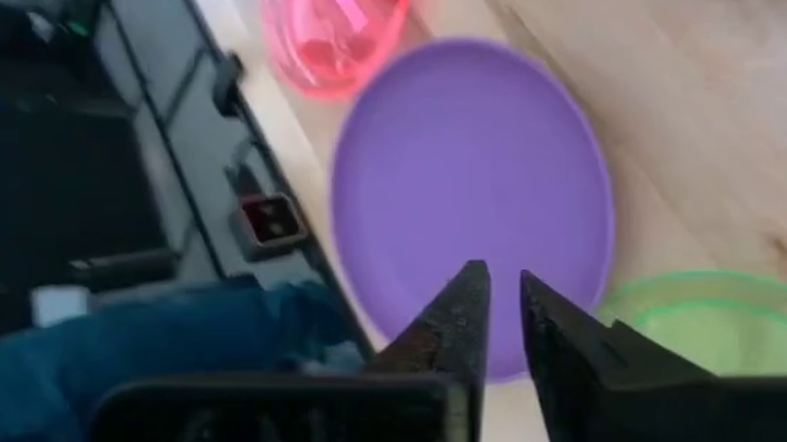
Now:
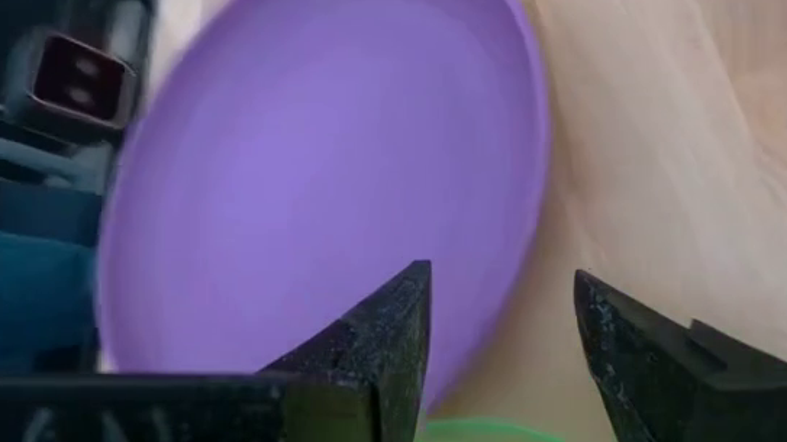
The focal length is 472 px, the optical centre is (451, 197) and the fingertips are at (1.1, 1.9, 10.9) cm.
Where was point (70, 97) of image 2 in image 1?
[272, 232]
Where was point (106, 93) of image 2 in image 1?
[286, 218]
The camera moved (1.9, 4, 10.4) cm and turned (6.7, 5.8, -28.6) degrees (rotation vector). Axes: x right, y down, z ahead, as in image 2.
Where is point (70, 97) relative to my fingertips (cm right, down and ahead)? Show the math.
Same point in image 1: (272, 232)
Lens distortion: small
Corrected for the turn = (272, 232) rotated by (-6.7, -5.8, 28.6) degrees = (208, 181)
Parallax in x = 208 - 70 = 138 px
Pixels from centre = 208 - 451 = -243 px
Depth = (focal length * move right - pixels from centre * move ahead) / parallax = (472 * 1.9 - (-243) * 10.4) / 138 = (896.8 - (-2527.2)) / 138 = 3424 / 138 = 24.8 cm
Right of the camera: about -20.3 cm
Down from the camera: about -5.3 cm
From the fingertips = (right, down, depth) - fingertips = (-20.3, -5.3, 24.8) - (1.1, 1.9, 10.9) = (-21.4, -7.2, 13.9) cm
If I closed now, would that point be between the fingertips? no
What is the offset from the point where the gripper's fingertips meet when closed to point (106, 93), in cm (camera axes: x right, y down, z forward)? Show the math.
Same point in image 1: (286, 218)
Lens distortion: small
Corrected for the turn = (286, 218) rotated by (-6.7, -5.8, 28.6) degrees = (229, 176)
Parallax in x = 229 - 106 = 123 px
Pixels from centre = 229 - 451 = -222 px
Depth = (focal length * move right - pixels from centre * move ahead) / parallax = (472 * 1.9 - (-222) * 10.4) / 123 = (896.8 - (-2308.8)) / 123 = 3205.6 / 123 = 26.1 cm
Right of the camera: about -19.3 cm
Down from the camera: about -5.8 cm
From the fingertips = (right, down, depth) - fingertips = (-19.3, -5.8, 26.1) - (1.1, 1.9, 10.9) = (-20.4, -7.7, 15.2) cm
If I closed now, would that point be between the fingertips? no
